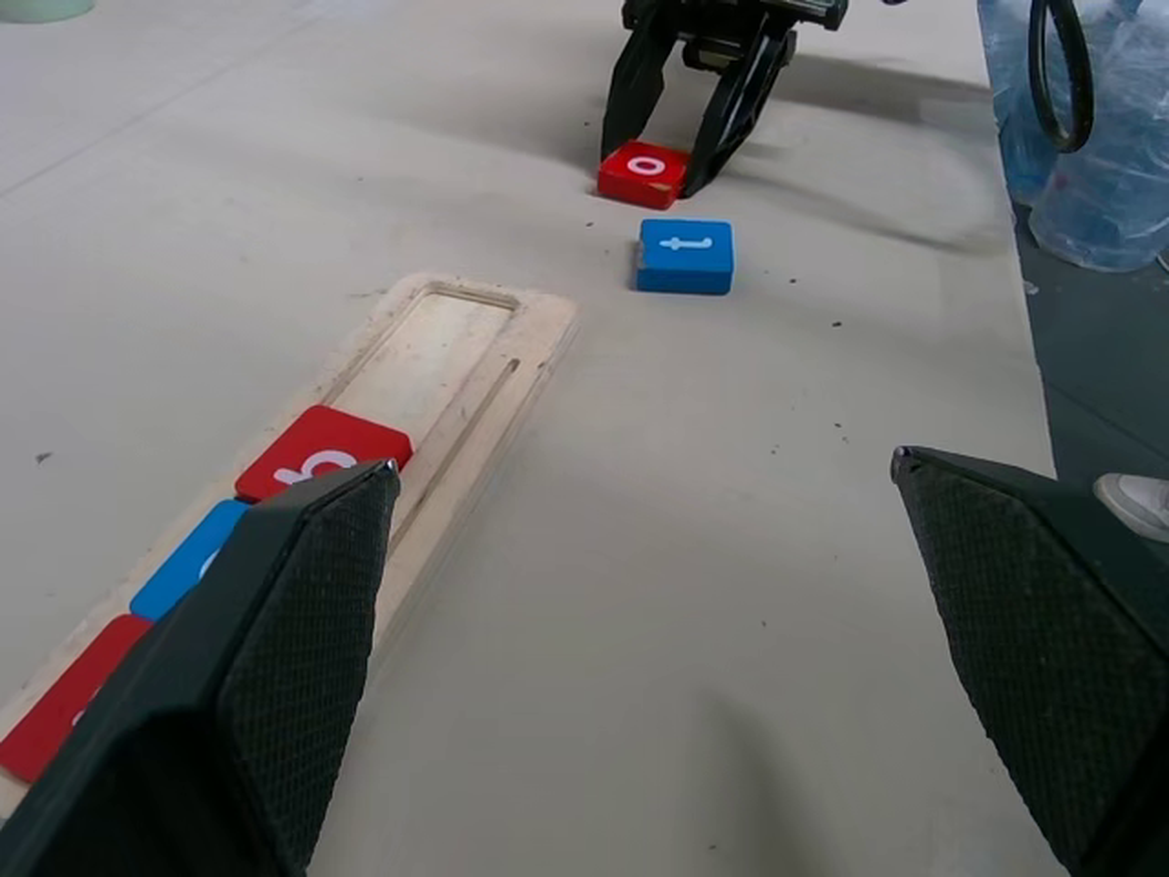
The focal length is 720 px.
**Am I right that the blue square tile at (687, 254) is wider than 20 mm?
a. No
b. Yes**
b

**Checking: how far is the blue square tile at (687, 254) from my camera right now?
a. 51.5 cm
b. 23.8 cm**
b

